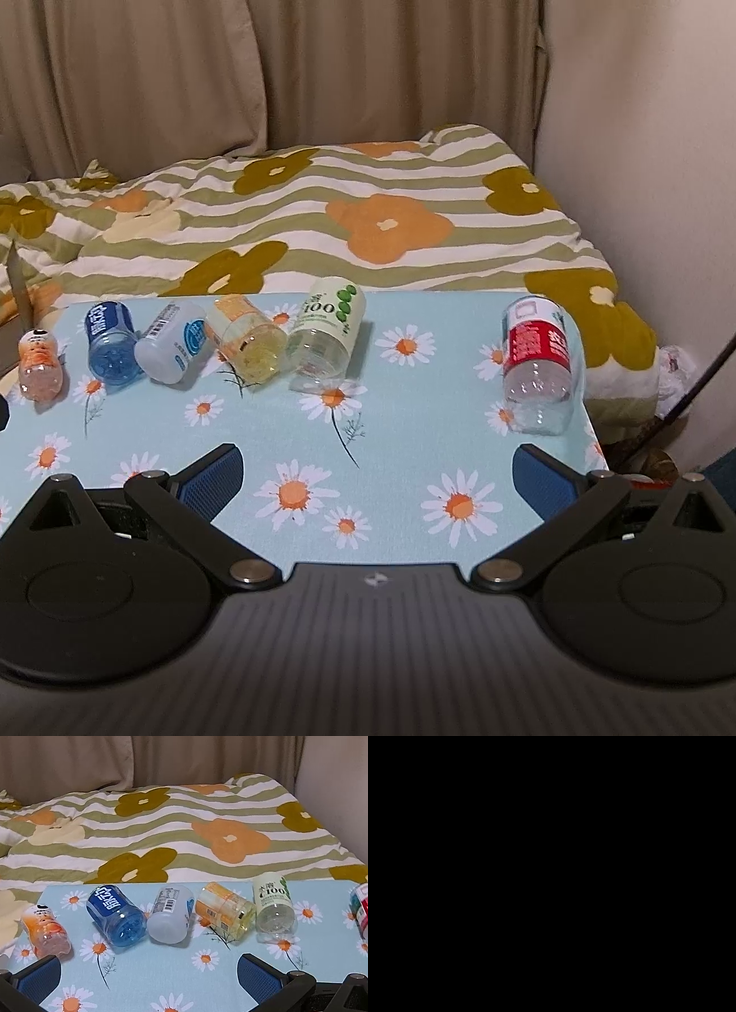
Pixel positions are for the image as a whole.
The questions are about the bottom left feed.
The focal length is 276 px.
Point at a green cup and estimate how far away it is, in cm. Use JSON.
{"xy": [273, 910], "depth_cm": 37.5}
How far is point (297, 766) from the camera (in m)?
1.286
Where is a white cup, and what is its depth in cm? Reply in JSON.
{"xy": [171, 914], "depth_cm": 38.0}
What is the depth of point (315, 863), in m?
0.733
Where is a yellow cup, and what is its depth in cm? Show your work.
Position in the image: (223, 912)
Edges: (200, 893), (250, 929)
Apparent size = √((250 - 200)² + (929 - 893)²) = 62 px
True size ≈ 9.5 cm
Distance = focal length · true size / apparent size = 276 · 9.5 / 62 = 42.3 cm
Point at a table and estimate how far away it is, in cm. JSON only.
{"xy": [228, 993], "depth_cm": 33.9}
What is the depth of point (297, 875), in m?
0.671
